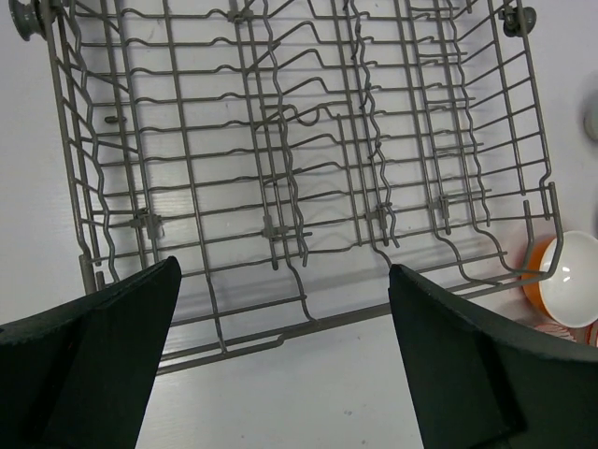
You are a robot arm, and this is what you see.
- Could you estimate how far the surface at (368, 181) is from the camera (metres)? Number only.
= 0.425
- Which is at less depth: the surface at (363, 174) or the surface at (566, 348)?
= surface at (566, 348)
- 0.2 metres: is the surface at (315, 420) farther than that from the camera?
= Yep.
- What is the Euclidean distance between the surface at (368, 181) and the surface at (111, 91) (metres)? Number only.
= 0.284
